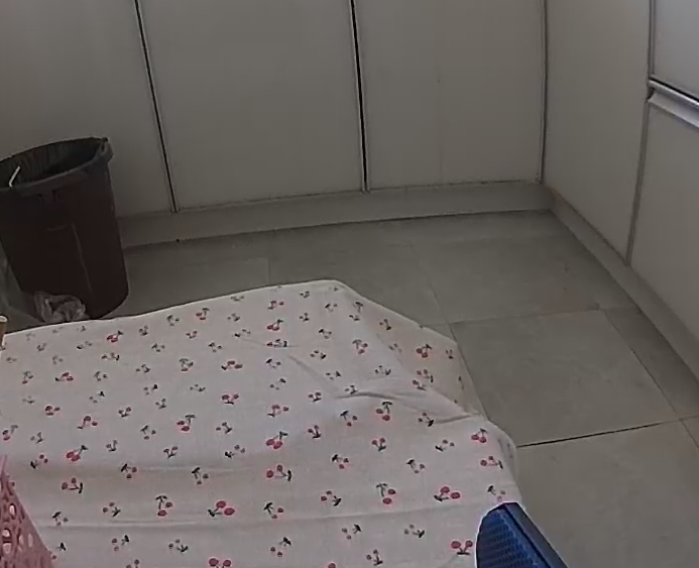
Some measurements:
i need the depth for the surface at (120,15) Its depth is about 1057 mm.
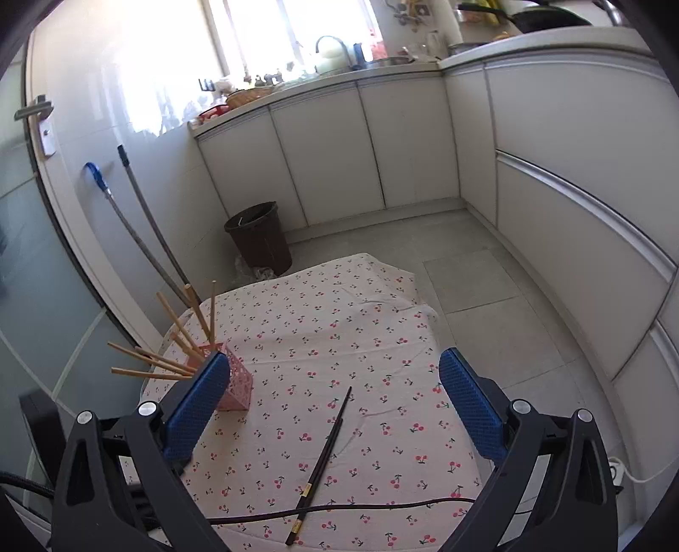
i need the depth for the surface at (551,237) Its depth is about 533 mm.
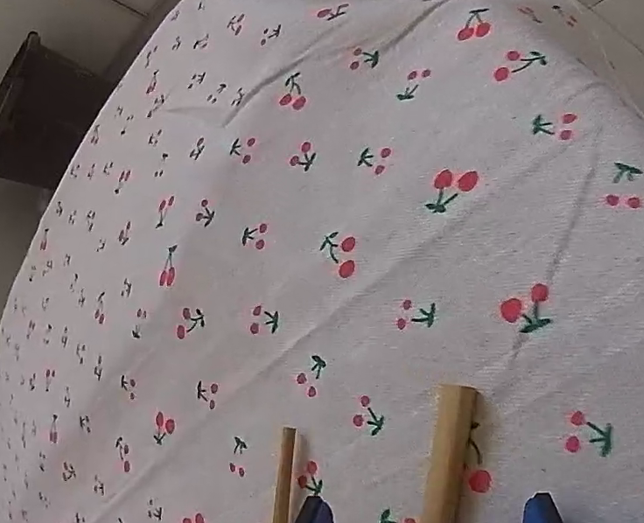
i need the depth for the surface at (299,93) Its depth is about 211 mm.
